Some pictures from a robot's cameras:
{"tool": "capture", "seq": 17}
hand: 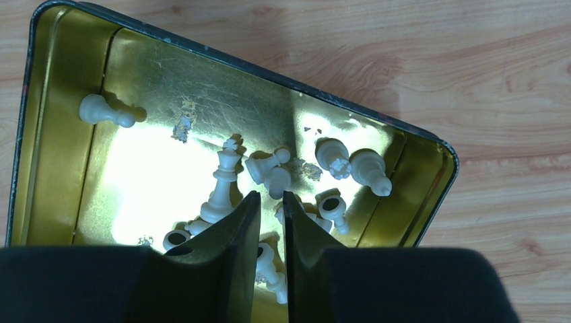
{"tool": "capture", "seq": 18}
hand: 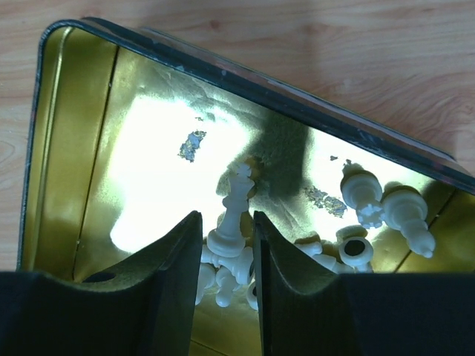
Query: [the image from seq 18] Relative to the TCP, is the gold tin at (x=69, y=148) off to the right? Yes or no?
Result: No.
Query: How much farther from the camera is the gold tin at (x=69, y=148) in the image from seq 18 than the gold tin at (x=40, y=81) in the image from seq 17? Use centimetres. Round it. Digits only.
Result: 3
